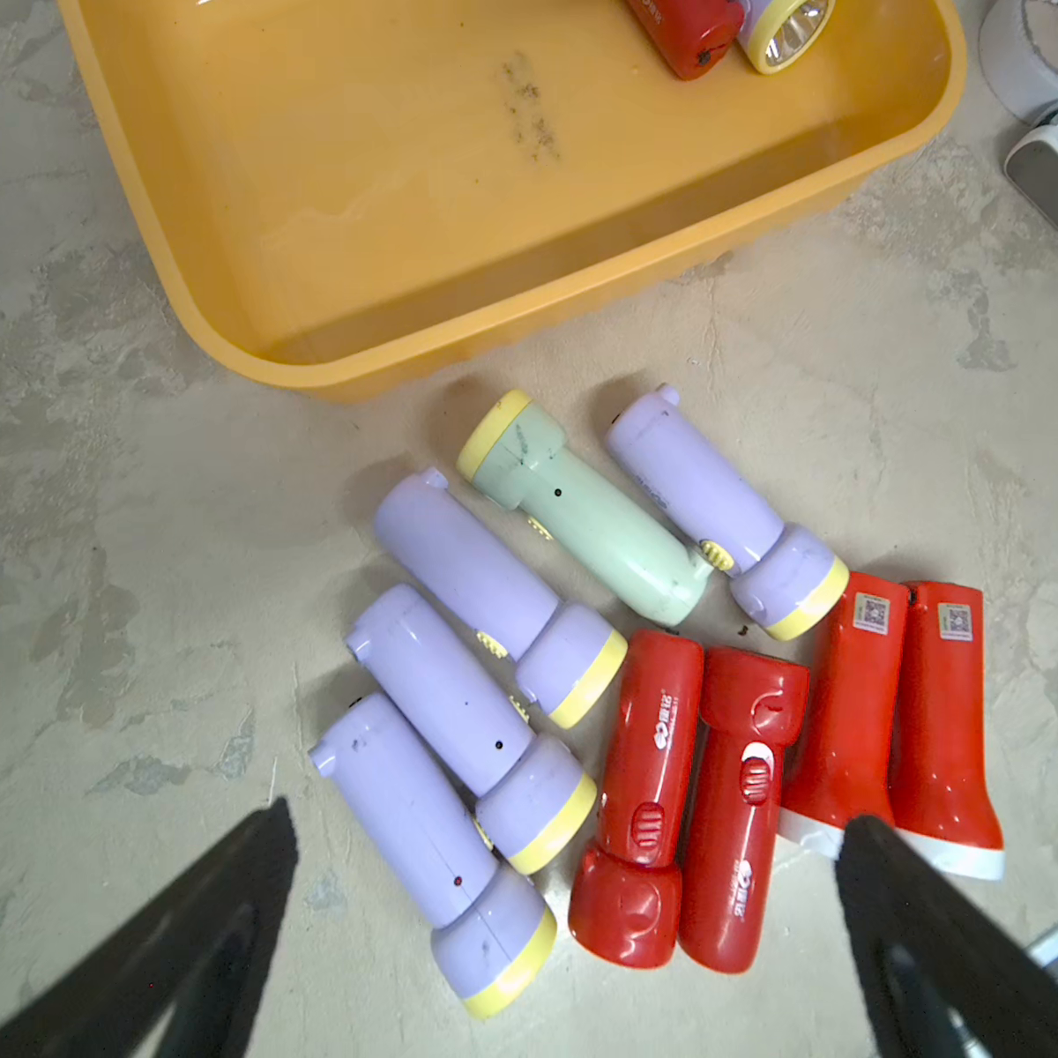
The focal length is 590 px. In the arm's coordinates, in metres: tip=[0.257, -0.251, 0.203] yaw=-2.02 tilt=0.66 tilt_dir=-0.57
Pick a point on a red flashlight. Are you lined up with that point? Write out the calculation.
Red flashlight: pixel (753, 689)
Where the gripper would land, going straight down: (538, 713)
Error right in the picture: about 0.088 m
Error up in the picture: about 0.010 m
Picture right, in the arm's axes = (cos(yaw), sin(yaw)) = (cos(-2.02), sin(-2.02)) = (-0.434, -0.901)
Picture up, in the arm's axes = (-sin(yaw), cos(yaw)) = (0.901, -0.434)
Move = error right * picture right + error up * picture up = 0.088 * (-0.434, -0.901) + 0.010 * (0.901, -0.434) = (-0.029, -0.084) m
Target = tip + move = (0.257, -0.251) + (-0.029, -0.084) = (0.228, -0.335) m
Length of the move = sqrt((-0.029)^2 + (-0.084)^2) = 0.089 m
Lined up (within 0.02 m)? 0.089 >= 0.02, so no
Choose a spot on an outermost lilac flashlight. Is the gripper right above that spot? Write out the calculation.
Outermost lilac flashlight: pixel (483, 905)
Where the gripper would land, going straight down: (538, 713)
Error right in the picture: about -0.021 m
Error up in the picture: about -0.065 m
Picture right, in the arm's axes = (cos(yaw), sin(yaw)) = (cos(-2.02), sin(-2.02)) = (-0.434, -0.901)
Picture up, in the arm's axes = (-sin(yaw), cos(yaw)) = (0.901, -0.434)
Move = error right * picture right + error up * picture up = -0.021 * (-0.434, -0.901) + (-0.065) * (0.901, -0.434) = (-0.049, 0.047) m
Target = tip + move = (0.257, -0.251) + (-0.049, 0.047) = (0.208, -0.204) m
Length of the move = sqrt((-0.049)^2 + 0.047^2) = 0.068 m
Lined up (within 0.02 m)? 0.068 >= 0.02, so no
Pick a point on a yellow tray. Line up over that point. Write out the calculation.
Yellow tray: pixel (406, 178)
Where the gripper would land, going straight down: (538, 713)
Error right in the picture: about -0.067 m
Error up in the picture: about 0.245 m
Picture right, in the arm's axes = (cos(yaw), sin(yaw)) = (cos(-2.02), sin(-2.02)) = (-0.434, -0.901)
Picture up, in the arm's axes = (-sin(yaw), cos(yaw)) = (0.901, -0.434)
Move = error right * picture right + error up * picture up = -0.067 * (-0.434, -0.901) + 0.245 * (0.901, -0.434) = (0.250, -0.046) m
Target = tip + move = (0.257, -0.251) + (0.250, -0.046) = (0.507, -0.297) m
Length of the move = sqrt(0.250^2 + (-0.046)^2) = 0.254 m
Already lined up (within 0.02 m)? 0.254 >= 0.02, so no
